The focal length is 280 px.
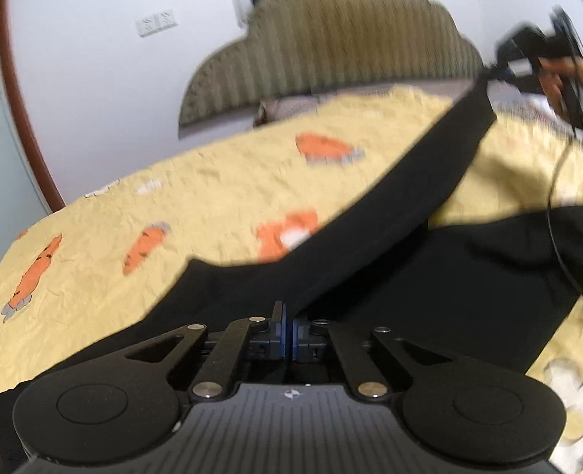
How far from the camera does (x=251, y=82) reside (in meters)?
1.105

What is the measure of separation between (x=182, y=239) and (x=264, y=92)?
105.7 centimetres

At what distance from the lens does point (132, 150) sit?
3.649ft

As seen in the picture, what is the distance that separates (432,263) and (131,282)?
0.976ft

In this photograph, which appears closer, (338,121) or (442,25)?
(338,121)

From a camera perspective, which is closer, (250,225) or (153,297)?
(153,297)

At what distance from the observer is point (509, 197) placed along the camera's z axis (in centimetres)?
27.4

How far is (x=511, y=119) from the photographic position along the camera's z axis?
560 millimetres

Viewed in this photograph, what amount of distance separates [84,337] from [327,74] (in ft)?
4.480

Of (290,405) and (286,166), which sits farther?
(286,166)

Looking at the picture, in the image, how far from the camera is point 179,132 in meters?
1.149

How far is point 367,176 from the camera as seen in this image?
0.363 meters

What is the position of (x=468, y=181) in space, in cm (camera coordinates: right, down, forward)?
(23.6, -7.6, 31.7)

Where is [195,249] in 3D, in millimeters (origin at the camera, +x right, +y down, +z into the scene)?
(-104, 13, 294)

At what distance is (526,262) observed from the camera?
186mm

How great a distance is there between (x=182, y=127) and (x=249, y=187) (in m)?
0.963

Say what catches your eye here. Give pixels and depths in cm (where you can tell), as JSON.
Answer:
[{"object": "black pants", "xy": [426, 289]}, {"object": "yellow bedspread", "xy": [181, 200], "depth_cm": 40.8}]

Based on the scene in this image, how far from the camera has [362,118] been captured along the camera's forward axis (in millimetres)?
609
